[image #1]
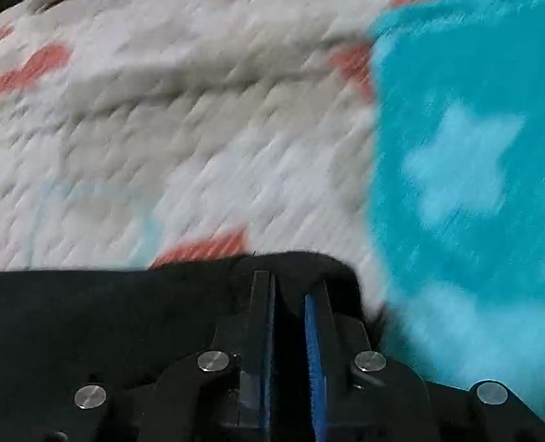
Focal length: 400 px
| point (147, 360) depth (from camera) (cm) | 16.3 |
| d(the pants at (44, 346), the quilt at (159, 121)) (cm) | 15.6 |
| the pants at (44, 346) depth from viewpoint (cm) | 16.7 |
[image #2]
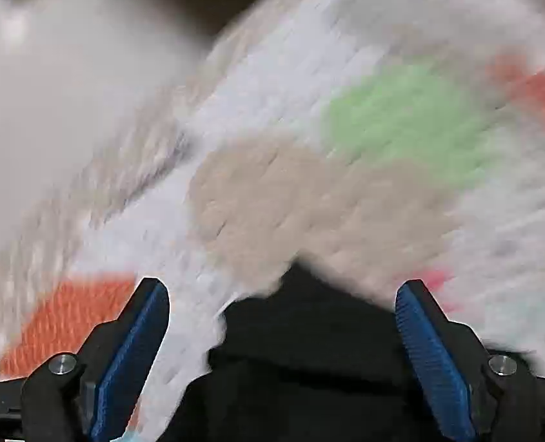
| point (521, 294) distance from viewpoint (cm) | 18.4 |
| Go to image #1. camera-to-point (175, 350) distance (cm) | 16.5 |
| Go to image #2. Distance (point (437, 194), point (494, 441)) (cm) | 16.0 |
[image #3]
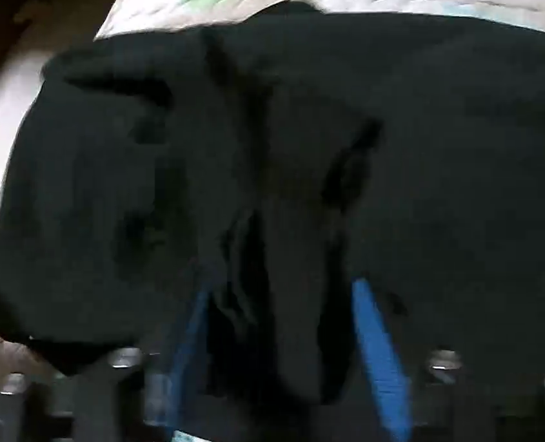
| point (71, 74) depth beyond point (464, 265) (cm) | 5.9 |
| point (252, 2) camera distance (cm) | 20.7 |
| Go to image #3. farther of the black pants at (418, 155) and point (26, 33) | point (26, 33) |
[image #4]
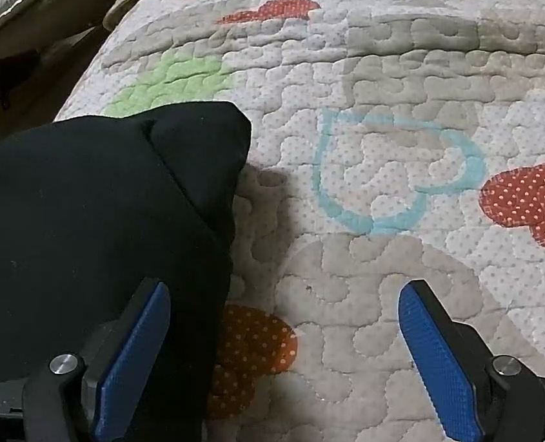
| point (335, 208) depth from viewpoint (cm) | 20.2 |
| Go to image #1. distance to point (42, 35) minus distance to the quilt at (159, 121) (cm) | 6.6 |
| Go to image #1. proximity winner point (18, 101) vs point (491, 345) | point (491, 345) |
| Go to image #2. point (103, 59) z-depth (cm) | 65.6 |
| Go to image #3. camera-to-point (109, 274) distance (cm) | 14.7 |
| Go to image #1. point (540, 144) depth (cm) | 12.1 |
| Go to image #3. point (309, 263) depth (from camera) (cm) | 12.5 |
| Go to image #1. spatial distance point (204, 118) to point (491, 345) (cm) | 20.4 |
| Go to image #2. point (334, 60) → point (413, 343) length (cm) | 18.1 |
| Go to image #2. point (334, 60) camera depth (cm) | 22.4 |
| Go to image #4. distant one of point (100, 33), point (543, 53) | point (100, 33) |
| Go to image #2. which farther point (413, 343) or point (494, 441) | point (413, 343) |
